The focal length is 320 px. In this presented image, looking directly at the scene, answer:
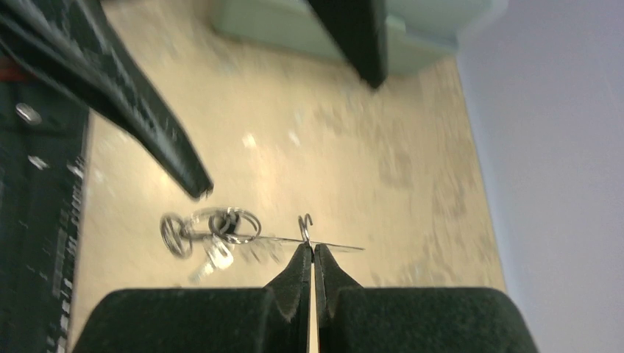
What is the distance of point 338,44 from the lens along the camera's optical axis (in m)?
0.134

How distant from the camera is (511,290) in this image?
25.46 inches

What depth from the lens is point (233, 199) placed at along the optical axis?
403 mm

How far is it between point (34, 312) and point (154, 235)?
0.375ft

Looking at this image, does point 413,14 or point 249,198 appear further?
point 413,14

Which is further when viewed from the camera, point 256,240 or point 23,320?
point 256,240

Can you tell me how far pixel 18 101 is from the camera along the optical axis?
31.1 centimetres

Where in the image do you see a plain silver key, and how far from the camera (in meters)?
(222, 260), 0.377 meters

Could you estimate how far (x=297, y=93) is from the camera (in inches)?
19.66

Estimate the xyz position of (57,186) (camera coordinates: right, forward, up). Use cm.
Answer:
(-25.9, 31.4, -0.5)

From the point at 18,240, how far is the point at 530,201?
78.8 centimetres

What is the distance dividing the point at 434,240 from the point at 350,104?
0.282m

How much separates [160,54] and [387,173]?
38.4 centimetres

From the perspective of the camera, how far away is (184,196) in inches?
14.78

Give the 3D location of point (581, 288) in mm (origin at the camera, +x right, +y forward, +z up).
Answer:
(469, 562, -192)

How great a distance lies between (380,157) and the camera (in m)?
0.555

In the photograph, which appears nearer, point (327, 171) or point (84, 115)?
point (84, 115)

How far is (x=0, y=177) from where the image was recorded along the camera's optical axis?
29.2 cm

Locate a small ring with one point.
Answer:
[305,224]
